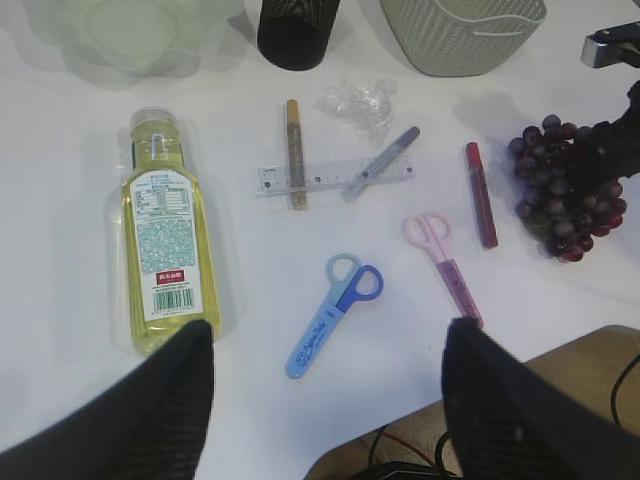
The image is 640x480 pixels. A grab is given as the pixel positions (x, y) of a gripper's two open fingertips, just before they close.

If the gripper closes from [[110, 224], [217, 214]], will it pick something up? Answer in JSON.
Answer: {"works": true}

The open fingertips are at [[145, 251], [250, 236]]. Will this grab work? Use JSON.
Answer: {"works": false, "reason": "finger_hits_object"}

